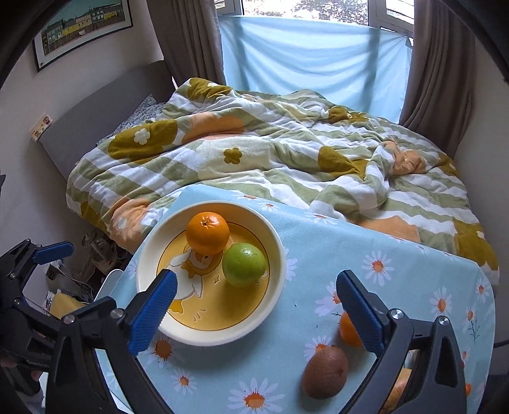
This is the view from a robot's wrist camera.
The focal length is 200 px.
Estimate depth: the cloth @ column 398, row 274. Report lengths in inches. 8.8 inches
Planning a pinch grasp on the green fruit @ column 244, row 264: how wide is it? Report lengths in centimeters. 5.1 centimeters
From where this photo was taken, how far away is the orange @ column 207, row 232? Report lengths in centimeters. 23.5 centimeters
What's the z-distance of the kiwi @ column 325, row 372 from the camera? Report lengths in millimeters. 142 millimeters
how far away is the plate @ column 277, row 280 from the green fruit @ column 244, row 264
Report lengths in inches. 1.7 inches
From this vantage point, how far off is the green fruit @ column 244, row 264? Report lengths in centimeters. 20.6 centimeters
